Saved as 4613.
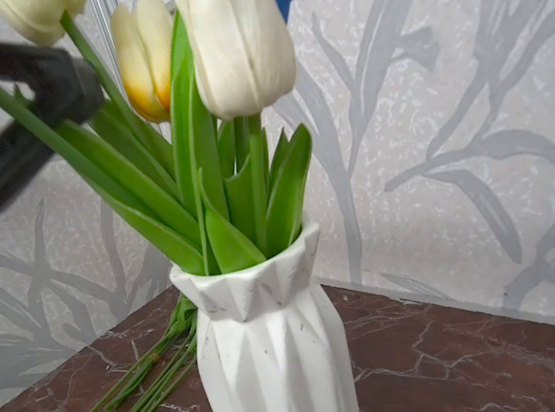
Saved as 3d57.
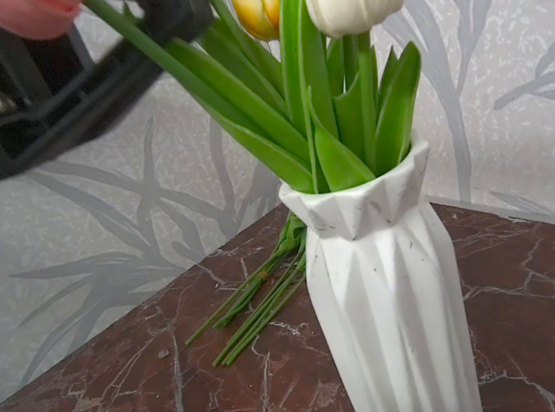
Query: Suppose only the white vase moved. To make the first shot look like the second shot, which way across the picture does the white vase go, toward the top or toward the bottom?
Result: Toward the top.
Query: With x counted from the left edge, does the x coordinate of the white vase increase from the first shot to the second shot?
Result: Yes.
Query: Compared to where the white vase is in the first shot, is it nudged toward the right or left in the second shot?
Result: Right.
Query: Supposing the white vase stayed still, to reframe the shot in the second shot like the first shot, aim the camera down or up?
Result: Up.
